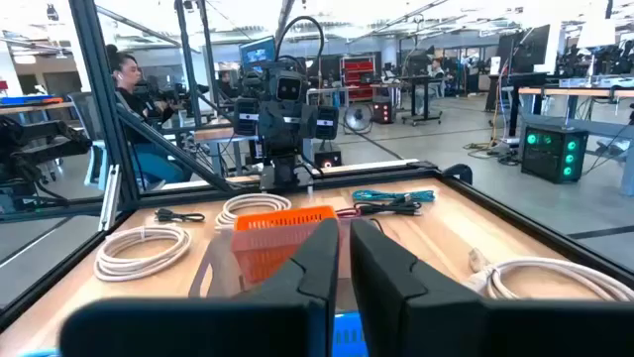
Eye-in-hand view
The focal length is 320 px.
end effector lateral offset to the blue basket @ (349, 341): right by 16 mm
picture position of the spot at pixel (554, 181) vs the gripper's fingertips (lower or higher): higher
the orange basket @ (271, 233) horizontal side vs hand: left
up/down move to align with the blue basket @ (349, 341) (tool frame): down by 160 mm
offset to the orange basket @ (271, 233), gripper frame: left by 69 mm; down by 165 mm; forward by 277 mm
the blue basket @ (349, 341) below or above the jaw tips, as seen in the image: below
